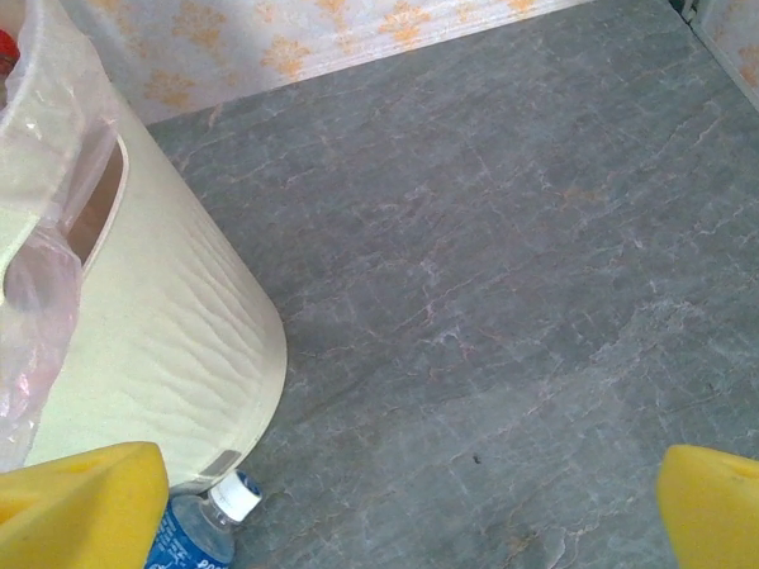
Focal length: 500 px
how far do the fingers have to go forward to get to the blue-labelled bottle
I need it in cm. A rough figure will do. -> approx. 14 centimetres
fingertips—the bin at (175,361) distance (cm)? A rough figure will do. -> approx. 22 centimetres
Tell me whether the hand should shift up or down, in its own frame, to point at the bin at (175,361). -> down
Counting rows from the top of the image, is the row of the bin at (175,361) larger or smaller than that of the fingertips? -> smaller
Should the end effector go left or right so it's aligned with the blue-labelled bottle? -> left
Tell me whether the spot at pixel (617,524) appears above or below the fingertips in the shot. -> below
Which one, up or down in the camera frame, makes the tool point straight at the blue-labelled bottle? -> down
